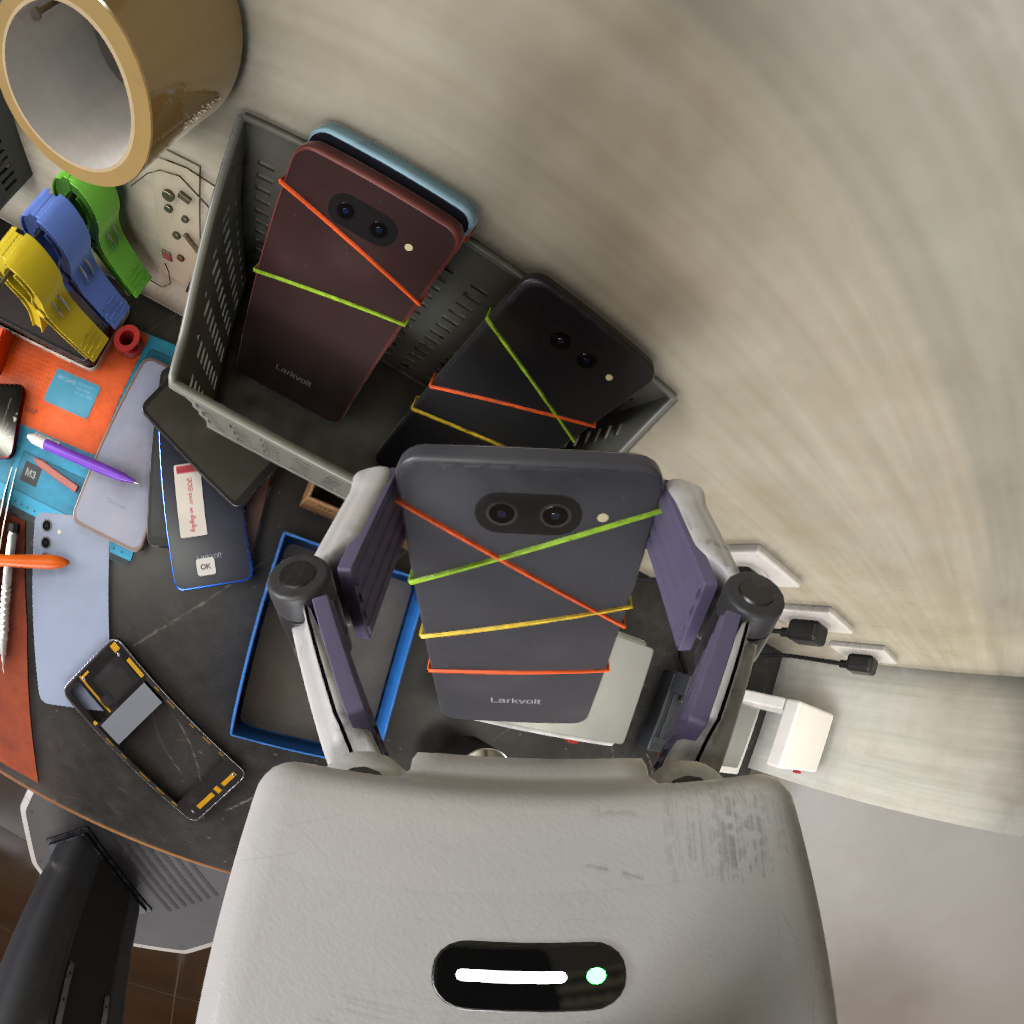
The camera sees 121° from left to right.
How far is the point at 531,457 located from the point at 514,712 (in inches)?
5.77

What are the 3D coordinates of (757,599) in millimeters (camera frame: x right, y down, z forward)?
(52, 19, 94)

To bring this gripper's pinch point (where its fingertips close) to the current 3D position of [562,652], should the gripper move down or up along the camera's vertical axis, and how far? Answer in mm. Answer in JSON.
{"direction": "down", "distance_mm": 51}

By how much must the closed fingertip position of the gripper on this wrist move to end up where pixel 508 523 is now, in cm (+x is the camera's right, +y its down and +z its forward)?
(-0.6, 0.0, 0.1)

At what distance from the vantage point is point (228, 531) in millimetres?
328

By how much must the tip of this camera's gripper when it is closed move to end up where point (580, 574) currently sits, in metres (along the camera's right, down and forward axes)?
(0.017, 0.017, 0.015)

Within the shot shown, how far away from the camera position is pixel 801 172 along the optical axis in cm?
9.4

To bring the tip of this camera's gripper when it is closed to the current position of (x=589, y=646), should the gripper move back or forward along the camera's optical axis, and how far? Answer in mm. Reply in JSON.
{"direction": "forward", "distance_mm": 43}

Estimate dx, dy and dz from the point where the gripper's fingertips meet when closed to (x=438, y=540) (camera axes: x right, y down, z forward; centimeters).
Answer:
(-2.6, 0.5, 0.7)

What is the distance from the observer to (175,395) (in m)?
0.30

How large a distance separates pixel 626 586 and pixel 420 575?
6.7cm

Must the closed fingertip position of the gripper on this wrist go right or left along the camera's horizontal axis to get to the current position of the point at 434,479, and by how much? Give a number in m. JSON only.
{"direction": "left", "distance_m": 0.025}

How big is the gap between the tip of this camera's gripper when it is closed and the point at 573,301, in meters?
0.10

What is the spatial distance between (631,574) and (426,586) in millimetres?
67

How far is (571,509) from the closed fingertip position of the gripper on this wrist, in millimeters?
13

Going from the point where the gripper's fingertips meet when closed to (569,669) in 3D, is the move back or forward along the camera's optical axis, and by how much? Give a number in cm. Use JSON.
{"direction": "forward", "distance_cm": 5.5}

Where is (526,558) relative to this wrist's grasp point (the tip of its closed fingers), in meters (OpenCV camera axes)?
(0.000, 0.011, 0.011)

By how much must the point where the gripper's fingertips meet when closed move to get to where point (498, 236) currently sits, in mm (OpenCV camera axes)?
(-10, -110, 31)

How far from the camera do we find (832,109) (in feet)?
0.24

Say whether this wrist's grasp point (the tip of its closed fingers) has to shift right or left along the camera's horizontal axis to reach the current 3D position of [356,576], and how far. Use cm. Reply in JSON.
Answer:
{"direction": "left", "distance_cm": 3.9}
